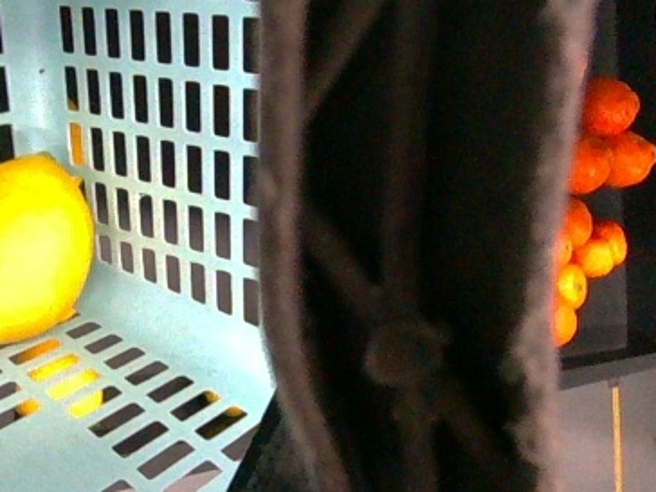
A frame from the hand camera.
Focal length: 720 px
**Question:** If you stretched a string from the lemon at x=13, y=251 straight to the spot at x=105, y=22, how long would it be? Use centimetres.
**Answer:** 9.9 centimetres

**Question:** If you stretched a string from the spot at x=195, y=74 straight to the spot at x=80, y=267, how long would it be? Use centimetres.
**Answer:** 10.1 centimetres

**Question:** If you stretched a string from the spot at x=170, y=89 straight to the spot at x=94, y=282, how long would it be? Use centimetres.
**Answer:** 10.2 centimetres

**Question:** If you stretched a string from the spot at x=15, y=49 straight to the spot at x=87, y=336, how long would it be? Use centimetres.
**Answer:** 12.6 centimetres

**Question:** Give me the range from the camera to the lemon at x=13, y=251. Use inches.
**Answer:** 11.0 inches

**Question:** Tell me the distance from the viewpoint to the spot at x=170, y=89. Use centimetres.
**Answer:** 27.2 centimetres

